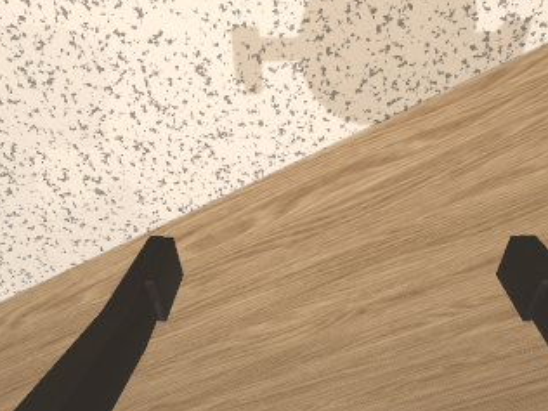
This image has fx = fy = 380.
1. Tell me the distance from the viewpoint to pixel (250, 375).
1.78 m
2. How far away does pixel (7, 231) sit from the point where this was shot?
0.27 m
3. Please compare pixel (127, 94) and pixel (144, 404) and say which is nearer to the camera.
pixel (127, 94)
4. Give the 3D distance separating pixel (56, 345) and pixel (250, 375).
0.85 m
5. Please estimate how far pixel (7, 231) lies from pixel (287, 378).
1.73 m
